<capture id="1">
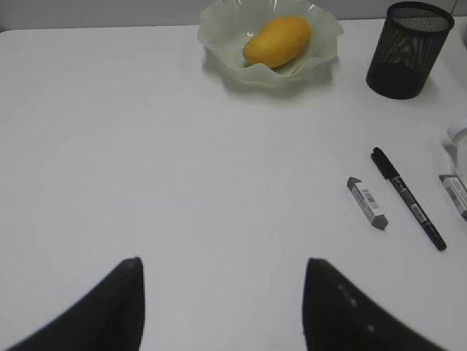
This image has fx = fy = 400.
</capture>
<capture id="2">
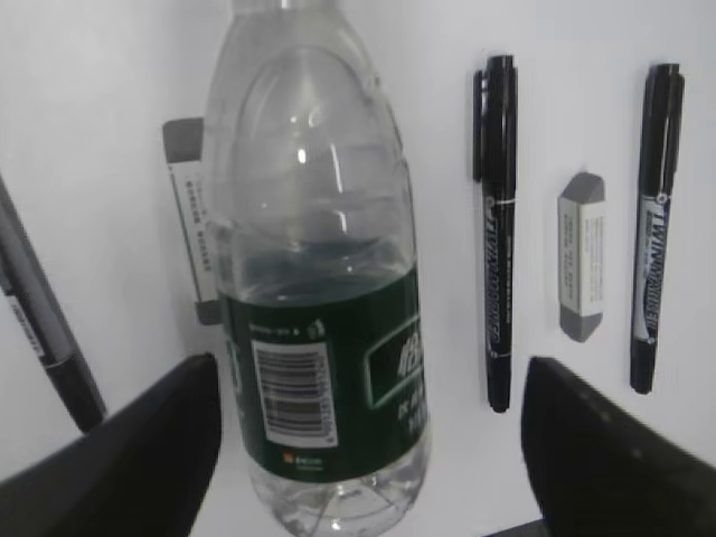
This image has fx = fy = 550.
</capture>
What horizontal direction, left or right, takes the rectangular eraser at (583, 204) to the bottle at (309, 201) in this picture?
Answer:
left
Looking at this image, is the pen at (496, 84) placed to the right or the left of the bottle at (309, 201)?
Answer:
right
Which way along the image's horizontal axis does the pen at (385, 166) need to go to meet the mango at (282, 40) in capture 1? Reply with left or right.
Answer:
left
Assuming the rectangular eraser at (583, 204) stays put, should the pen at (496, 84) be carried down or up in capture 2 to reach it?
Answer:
down
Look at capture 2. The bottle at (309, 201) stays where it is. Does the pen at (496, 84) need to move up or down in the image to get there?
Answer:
down
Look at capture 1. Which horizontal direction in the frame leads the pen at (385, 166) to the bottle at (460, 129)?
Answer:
right
